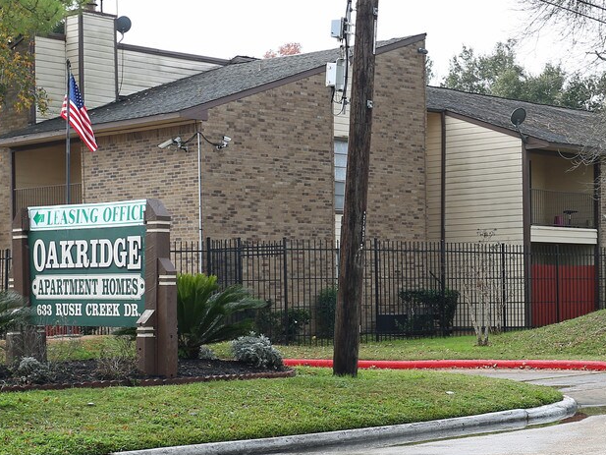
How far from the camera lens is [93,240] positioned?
1599 centimetres

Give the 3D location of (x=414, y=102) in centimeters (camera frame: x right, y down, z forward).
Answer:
(311, -347, 3418)

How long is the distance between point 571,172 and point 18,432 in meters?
29.2

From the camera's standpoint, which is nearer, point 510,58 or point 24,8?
point 24,8

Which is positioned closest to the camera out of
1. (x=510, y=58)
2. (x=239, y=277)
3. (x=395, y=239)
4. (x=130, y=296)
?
(x=130, y=296)

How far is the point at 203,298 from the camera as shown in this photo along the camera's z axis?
17.0m

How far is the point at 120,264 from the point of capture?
1565 cm

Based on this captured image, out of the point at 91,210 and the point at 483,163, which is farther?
the point at 483,163

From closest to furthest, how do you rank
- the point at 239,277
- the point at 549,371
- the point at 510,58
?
the point at 549,371, the point at 239,277, the point at 510,58

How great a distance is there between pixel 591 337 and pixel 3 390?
599 inches

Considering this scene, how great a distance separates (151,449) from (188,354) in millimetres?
5509

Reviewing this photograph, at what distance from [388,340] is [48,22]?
36.6 feet

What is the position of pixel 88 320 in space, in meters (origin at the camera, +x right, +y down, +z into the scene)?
(-2.70, 1.18, 16.00)

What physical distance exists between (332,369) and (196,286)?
2294 mm

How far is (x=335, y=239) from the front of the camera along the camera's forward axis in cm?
3207

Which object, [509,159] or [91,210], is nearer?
[91,210]

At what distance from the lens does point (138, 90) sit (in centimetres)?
3676

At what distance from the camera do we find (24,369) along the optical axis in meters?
14.7

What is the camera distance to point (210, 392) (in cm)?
1435

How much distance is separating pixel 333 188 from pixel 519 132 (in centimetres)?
537

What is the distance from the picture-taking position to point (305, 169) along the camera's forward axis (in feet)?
103

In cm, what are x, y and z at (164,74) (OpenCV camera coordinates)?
(-417, -464, 3775)

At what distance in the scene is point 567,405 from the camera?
15.7 metres
